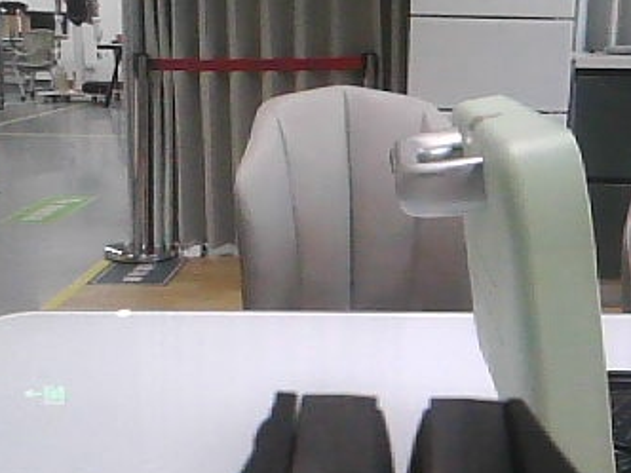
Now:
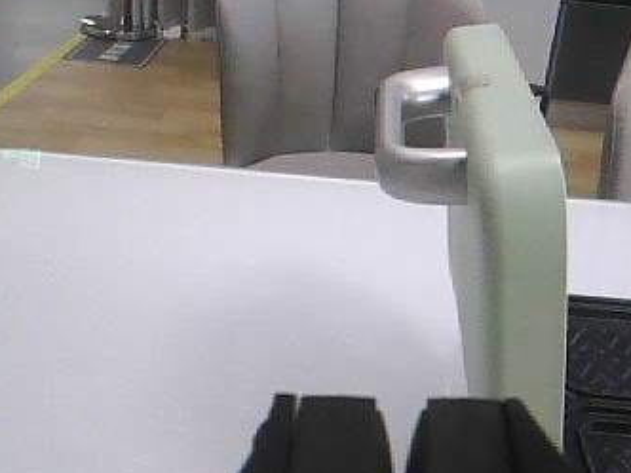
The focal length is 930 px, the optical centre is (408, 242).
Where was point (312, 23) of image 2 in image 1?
[326, 205]
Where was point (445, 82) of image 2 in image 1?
[457, 138]
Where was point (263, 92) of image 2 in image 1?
[282, 273]
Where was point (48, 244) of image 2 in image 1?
[75, 385]
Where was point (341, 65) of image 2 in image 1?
[356, 243]
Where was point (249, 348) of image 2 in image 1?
hidden
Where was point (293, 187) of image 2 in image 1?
[317, 323]
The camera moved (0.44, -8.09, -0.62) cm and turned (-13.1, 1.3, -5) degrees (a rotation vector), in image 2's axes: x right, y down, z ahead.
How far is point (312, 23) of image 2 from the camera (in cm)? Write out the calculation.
Match in image 1: (326, 205)
Lens distortion: small
Without the rotation = (326, 205) rotated by (13.1, -1.3, 5) degrees = (314, -22)
Parallax in y = -22 − 23 = -45 px
Pixels from centre = -22 − 242 = -264 px
Depth = (focal length × move down − pixels from centre × move ahead) ÷ parallax = (930 × (-8.09) − (-264) × (-0.62)) ÷ (-45) = (-7523.7 − 163.68) ÷ (-45) = -7687.38 ÷ (-45) = 170.8 cm
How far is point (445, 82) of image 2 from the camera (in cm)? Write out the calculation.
Match in image 1: (457, 138)
Lens distortion: small
Without the rotation = (457, 138) rotated by (13.1, -1.3, 5) degrees = (457, -82)
Parallax in y = -82 − 82 = -164 px
Pixels from centre = -82 − 242 = -324 px
Depth = (focal length × move down − pixels from centre × move ahead) ÷ parallax = (930 × (-8.09) − (-324) × (-0.62)) ÷ (-164) = (-7523.7 − 200.88) ÷ (-164) = -7724.58 ÷ (-164) = 47.1 cm
